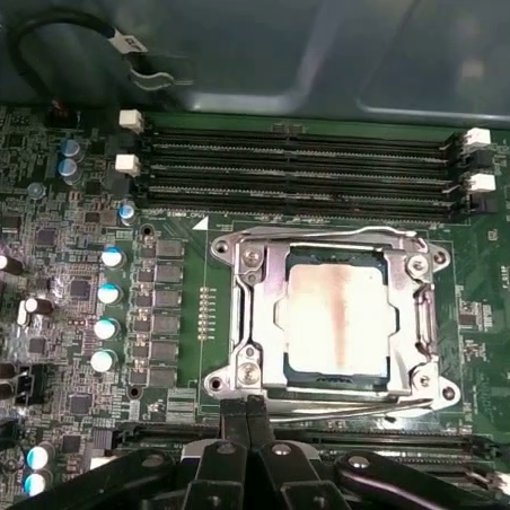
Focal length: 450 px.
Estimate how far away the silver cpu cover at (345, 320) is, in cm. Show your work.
Actual span ≈ 8.3 cm
Edge pixels: (231, 318), (434, 322)
Span in the image = √((434 − 231)² + (322 − 318)²) = 203 px
Distance from the camera = focal length × actual span / span in the image = 450 × 8.3 / 203 = 18.4 cm
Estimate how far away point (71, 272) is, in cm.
18.6
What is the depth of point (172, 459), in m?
0.106
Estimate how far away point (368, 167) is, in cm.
19.7
